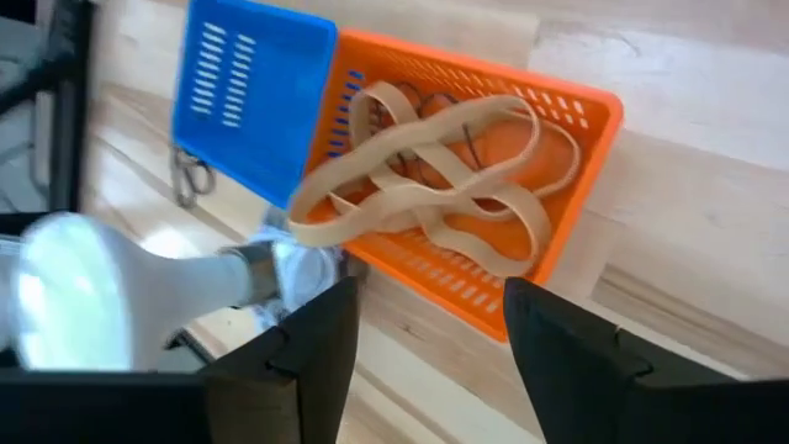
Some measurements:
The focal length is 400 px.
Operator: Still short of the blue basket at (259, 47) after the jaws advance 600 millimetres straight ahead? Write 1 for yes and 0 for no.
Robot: 0
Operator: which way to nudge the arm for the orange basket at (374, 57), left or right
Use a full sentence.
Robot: The lateral correction needed for the orange basket at (374, 57) is to the left.
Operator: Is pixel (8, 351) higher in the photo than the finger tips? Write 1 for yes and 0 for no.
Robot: 0.
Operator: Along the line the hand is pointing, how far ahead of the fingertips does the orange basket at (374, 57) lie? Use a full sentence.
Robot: For the fingertips to be even with the orange basket at (374, 57), the arm must advance 153 millimetres.
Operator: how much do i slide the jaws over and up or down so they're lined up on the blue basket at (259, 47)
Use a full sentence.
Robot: To center the blue basket at (259, 47) on the tool axis, the gripper moves 124 millimetres left and 77 millimetres up.
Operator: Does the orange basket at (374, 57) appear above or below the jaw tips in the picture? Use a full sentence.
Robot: The orange basket at (374, 57) appears above the jaw tips in the picture.
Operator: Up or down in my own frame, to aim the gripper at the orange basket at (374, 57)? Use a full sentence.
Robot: For pointing at the orange basket at (374, 57), the required vertical shift in the gripper frame is up.
